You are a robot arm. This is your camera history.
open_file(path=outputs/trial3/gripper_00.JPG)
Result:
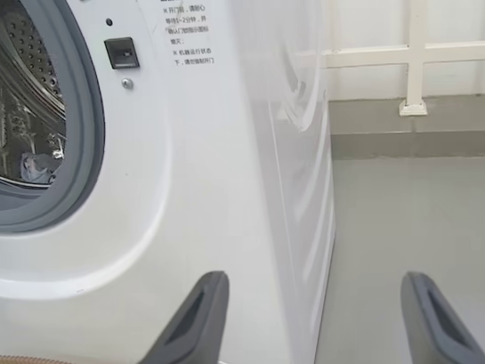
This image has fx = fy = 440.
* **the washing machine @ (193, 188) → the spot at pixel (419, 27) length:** 85.0 centimeters
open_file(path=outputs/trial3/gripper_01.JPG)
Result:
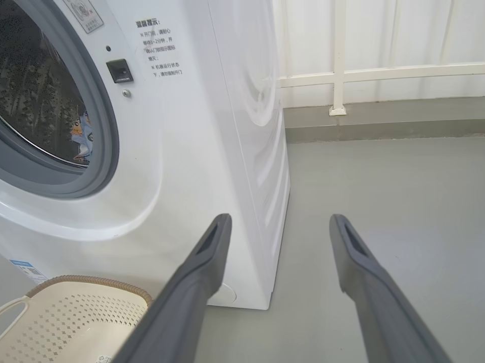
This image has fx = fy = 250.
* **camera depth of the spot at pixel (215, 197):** 31.6 centimeters
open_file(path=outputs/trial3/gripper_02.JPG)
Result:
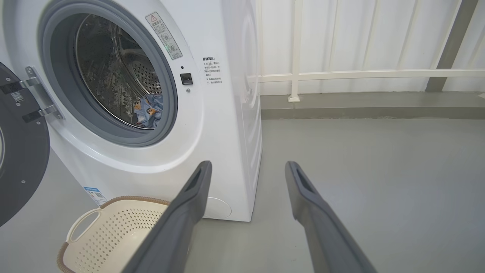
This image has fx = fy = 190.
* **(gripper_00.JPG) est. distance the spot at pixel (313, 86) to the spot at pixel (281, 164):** 20.1 centimeters
